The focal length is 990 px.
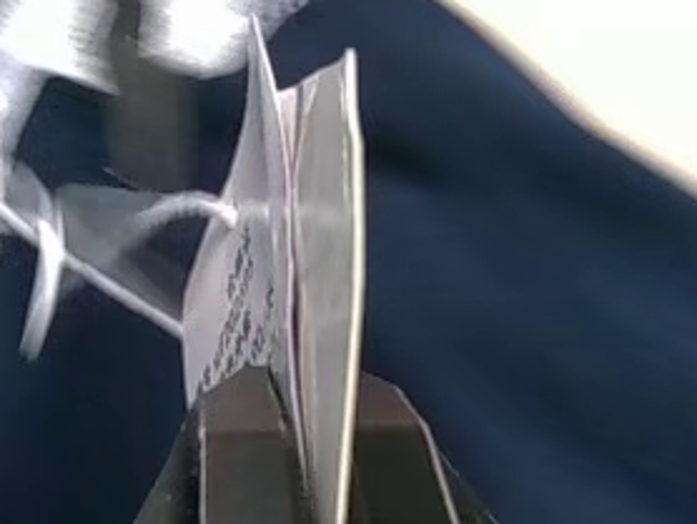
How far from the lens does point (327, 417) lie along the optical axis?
7.2 centimetres

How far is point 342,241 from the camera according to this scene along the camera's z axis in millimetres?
79

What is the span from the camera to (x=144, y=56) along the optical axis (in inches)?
8.74

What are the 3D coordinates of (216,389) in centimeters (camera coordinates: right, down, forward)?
(-1.1, 1.1, 8.2)

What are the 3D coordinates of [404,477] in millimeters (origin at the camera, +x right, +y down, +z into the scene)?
(4, 15, 70)

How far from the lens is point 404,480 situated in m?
0.070

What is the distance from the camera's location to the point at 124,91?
0.720 ft

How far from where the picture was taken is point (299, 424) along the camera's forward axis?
0.248ft

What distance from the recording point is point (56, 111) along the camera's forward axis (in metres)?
0.217

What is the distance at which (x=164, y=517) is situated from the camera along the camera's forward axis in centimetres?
6.8

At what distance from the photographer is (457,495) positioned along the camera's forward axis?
72 millimetres
